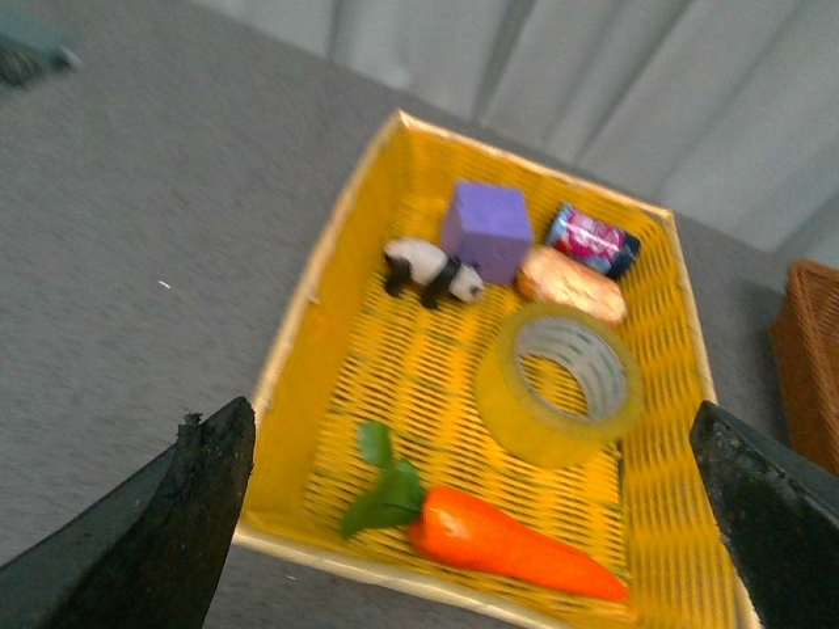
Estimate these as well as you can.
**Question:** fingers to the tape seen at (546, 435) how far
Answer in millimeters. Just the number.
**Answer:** 247

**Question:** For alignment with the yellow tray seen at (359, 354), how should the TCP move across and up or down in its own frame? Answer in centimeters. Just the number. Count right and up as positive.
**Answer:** (-5.2, -14.0)

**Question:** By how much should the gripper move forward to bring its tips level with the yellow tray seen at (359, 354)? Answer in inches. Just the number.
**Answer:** 9.2

